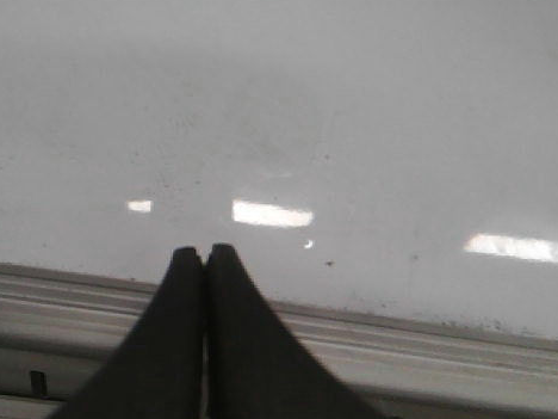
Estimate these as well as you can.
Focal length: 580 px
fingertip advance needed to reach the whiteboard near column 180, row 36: 6.2 centimeters
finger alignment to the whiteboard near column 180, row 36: left: 0.7 centimeters, up: 3.9 centimeters
